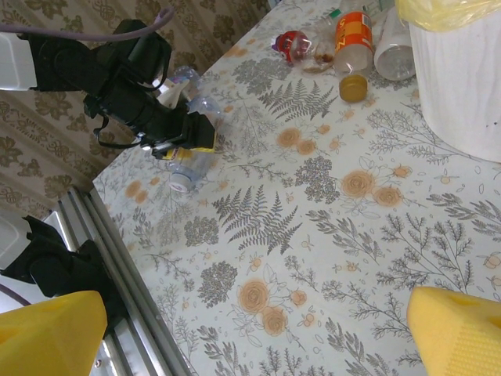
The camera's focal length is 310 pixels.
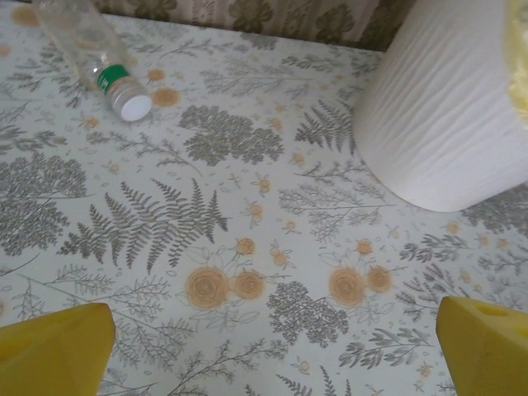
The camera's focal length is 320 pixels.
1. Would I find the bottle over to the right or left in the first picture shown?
right
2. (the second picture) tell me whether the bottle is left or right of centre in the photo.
left
